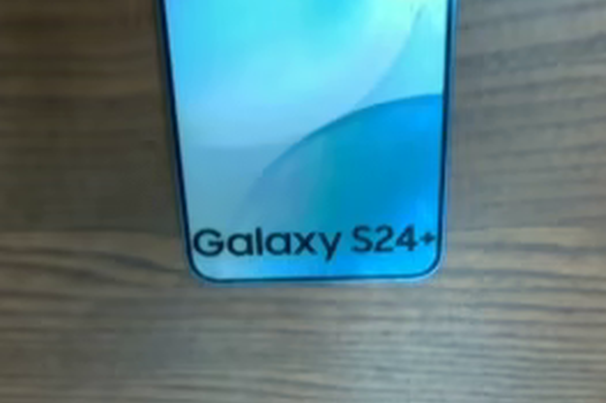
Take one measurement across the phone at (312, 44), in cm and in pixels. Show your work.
True size ≈ 7.4 cm
Edge pixels: (162, 44), (452, 44)
Size in pixels = 452 - 162 = 290 px
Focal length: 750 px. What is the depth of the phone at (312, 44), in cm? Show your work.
Depth = focal length * true size / size in pixels = 750 * 7.4 / 290 = 19.1 cm
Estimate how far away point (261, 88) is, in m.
0.196
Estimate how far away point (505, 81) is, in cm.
21.1
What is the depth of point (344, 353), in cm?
24.4
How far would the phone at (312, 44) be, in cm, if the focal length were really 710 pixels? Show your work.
Depth = focal length * true size / size in pixels = 710 * 7.4 / 290 = 18.1 cm
